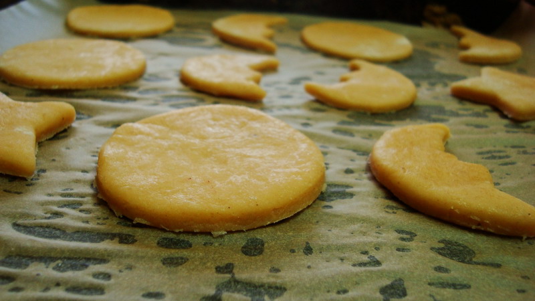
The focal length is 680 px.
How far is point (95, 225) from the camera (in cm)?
16.7
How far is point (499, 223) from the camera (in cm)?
17.0
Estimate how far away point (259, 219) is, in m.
0.170
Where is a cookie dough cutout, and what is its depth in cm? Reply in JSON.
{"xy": [210, 170], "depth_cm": 17.9}
